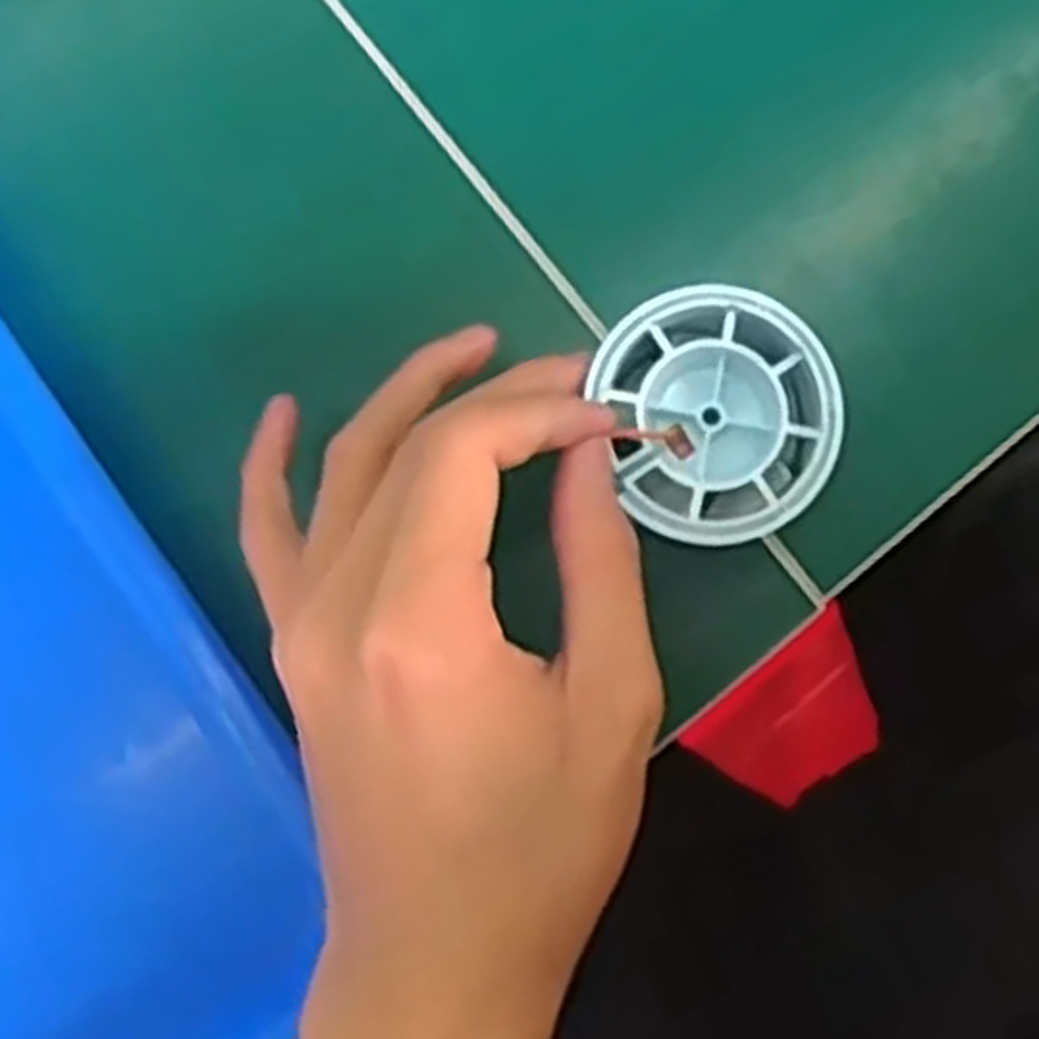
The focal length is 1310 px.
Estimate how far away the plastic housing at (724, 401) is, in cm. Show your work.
Endpoints: (714, 284), (714, 549)
Actual span ≈ 5.9 cm
Span in the image = 549 - 284 = 265 px
Distance from the camera = focal length * actual span / span in the image = 1310 * 5.9 / 265 = 29.2 cm
